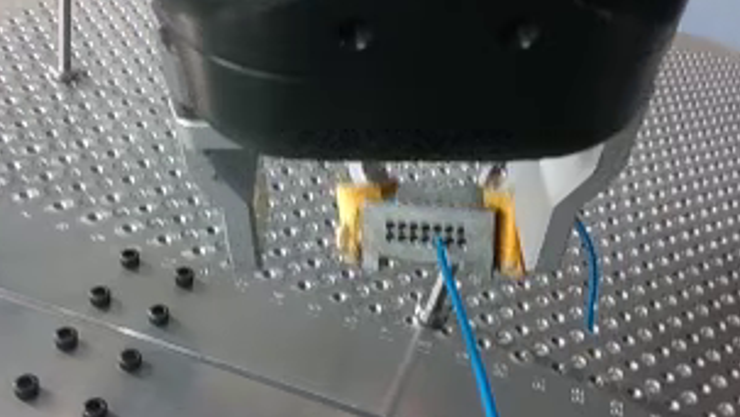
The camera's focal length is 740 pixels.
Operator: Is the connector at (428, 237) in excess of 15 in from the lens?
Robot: Nope.
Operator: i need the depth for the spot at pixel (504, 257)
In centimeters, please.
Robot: The distance from the camera to the spot at pixel (504, 257) is 25 cm.
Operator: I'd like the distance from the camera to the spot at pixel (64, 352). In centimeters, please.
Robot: The distance between the lens and the spot at pixel (64, 352) is 32 cm.
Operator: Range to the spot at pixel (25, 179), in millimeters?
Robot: From the viewpoint of this photo, the spot at pixel (25, 179) is 410 mm away.
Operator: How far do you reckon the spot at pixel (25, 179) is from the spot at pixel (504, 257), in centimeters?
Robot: Taking depth into account, the spot at pixel (25, 179) and the spot at pixel (504, 257) are 29 cm apart.
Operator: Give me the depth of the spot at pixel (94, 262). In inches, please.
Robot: Measured from the camera, the spot at pixel (94, 262) is 15 in away.
